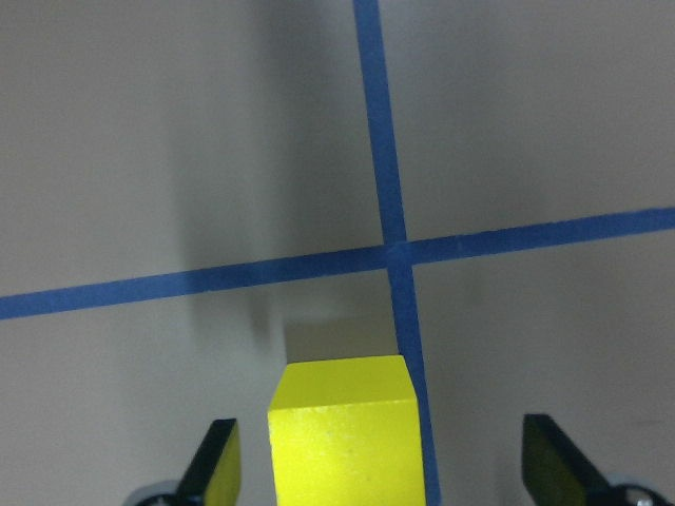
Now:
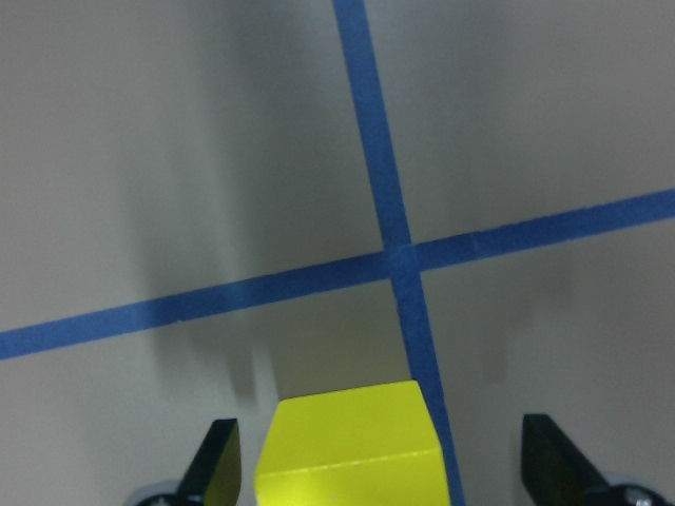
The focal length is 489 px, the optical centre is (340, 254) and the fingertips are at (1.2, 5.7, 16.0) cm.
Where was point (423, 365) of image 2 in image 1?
[409, 343]
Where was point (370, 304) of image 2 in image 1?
[369, 288]
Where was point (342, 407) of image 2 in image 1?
[339, 370]
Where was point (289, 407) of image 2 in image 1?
[295, 368]
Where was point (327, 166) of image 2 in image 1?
[341, 168]
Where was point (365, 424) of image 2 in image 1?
[358, 382]
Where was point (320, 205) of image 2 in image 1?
[333, 201]
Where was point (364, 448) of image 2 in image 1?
[356, 397]
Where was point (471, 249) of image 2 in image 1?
[456, 249]
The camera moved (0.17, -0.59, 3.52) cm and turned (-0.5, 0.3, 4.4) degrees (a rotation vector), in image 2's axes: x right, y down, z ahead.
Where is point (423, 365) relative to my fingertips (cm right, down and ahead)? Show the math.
Same point in image 1: (409, 343)
Lens distortion: small
With the camera's turn undone = (409, 343) rotated by (0.5, -0.3, -4.4) degrees = (413, 333)
Shift in y = 333 − 365 = -32 px
Pixels from centre = 333 − 254 = 79 px
Depth = (focal length × move down − pixels from centre × move ahead) ÷ shift = (489 × (-0.59) − 79 × 3.52) ÷ (-32) = (-288.51 − 278.08) ÷ (-32) = -566.59 ÷ (-32) = 17.7 cm
Right of the camera = (x − centre x) × depth ÷ focal length = (423 − 340) × 17.7 ÷ 489 = 3.0 cm
Down from the camera = (y − centre y) × depth ÷ focal length = (365 − 254) × 17.7 ÷ 489 = 4.0 cm
From the fingertips = (right, down, depth) − fingertips = (3.0, 4.0, 17.7) − (1.2, 5.7, 16.0) = (1.8, -1.7, 1.7) cm
Would closing now pinch that exact spot? no
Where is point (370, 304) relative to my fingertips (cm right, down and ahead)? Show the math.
Same point in image 1: (369, 288)
Lens distortion: small
With the camera's turn undone = (369, 288) rotated by (0.5, -0.3, -4.4) degrees = (369, 281)
Shift in y = 281 − 304 = -23 px
Pixels from centre = 281 − 254 = 27 px
Depth = (focal length × move down − pixels from centre × move ahead) ÷ shift = (489 × (-0.59) − 27 × 3.52) ÷ (-23) = (-288.51 − 95.04) ÷ (-23) = -383.55 ÷ (-23) = 16.7 cm
Right of the camera = (x − centre x) × depth ÷ focal length = (370 − 340) × 16.7 ÷ 489 = 1.0 cm
Down from the camera = (y − centre y) × depth ÷ focal length = (304 − 254) × 16.7 ÷ 489 = 1.7 cm
From the fingertips = (right, down, depth) − fingertips = (1.0, 1.7, 16.7) − (1.2, 5.7, 16.0) = (-0.2, -4.0, 0.7) cm
Would closing now pinch that exact spot? no
